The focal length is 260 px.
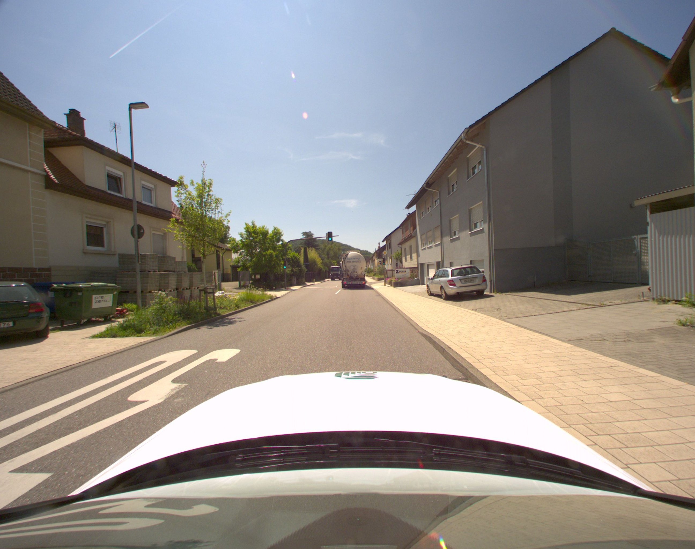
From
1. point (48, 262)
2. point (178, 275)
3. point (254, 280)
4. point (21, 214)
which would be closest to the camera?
point (21, 214)

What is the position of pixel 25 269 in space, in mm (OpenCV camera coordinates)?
(-11764, -110, 9365)

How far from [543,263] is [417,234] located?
1493cm

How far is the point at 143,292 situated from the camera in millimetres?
10908

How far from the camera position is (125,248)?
1352 cm

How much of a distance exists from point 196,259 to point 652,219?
43.8 m

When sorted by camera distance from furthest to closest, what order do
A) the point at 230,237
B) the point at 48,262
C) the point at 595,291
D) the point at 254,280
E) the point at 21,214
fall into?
the point at 254,280
the point at 230,237
the point at 48,262
the point at 21,214
the point at 595,291

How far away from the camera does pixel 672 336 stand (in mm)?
4363

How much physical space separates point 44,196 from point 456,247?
19.2m

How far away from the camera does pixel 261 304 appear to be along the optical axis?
13.6 meters

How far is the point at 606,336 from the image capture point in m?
4.57

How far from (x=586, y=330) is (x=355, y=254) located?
21673 mm

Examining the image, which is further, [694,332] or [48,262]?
[48,262]

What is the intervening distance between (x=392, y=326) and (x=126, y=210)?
49.6 ft

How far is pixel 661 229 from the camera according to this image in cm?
609

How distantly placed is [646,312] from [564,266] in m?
6.64

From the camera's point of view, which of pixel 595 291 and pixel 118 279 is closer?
pixel 595 291

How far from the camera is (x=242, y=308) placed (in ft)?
37.2

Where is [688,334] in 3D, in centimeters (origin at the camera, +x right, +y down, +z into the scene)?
(562, 102, 435)

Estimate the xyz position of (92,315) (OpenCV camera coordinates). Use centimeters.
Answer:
(-835, 134, 836)

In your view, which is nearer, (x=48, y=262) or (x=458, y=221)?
(x=48, y=262)

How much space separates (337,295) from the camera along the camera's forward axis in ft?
60.9

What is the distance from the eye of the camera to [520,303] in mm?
8321
